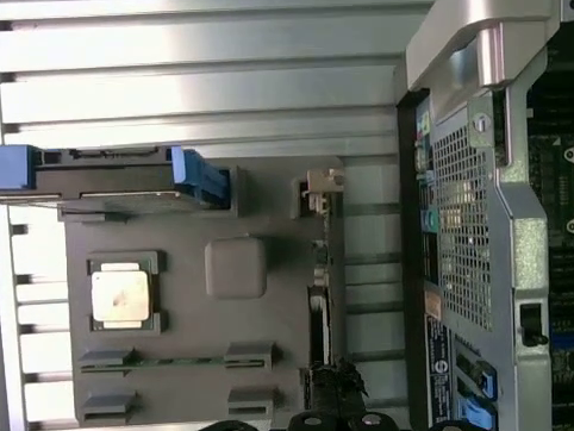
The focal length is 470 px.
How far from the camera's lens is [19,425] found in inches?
14.80

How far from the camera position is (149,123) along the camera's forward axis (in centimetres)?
38.2

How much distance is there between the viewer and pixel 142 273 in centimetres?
35.7

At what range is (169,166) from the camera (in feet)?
0.73

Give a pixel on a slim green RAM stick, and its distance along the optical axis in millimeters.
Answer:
[173,362], 356 millimeters

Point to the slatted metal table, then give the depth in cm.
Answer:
[197,69], 38.2 cm

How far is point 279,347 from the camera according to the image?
0.37 meters

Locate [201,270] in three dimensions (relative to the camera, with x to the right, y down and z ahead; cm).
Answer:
(-6.7, 4.4, 37.1)

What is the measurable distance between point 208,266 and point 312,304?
92 millimetres

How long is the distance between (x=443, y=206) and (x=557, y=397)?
0.627 feet

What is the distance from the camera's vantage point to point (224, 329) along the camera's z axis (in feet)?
1.22

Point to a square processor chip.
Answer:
[122,295]

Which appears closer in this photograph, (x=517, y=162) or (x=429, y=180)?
(x=517, y=162)

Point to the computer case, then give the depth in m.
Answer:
(469,224), 0.258 m

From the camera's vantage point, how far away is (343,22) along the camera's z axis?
377 millimetres

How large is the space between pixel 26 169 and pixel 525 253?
9.03 inches

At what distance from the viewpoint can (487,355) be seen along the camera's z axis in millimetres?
236

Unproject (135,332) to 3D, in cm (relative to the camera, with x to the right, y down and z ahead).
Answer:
(-11.5, 9.0, 35.9)

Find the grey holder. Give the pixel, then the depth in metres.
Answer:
[273, 333], 0.371 metres

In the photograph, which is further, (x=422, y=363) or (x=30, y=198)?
(x=422, y=363)

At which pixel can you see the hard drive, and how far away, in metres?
(113, 174), 0.225 metres

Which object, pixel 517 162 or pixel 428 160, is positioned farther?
pixel 428 160

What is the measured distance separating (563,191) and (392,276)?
5.83 inches
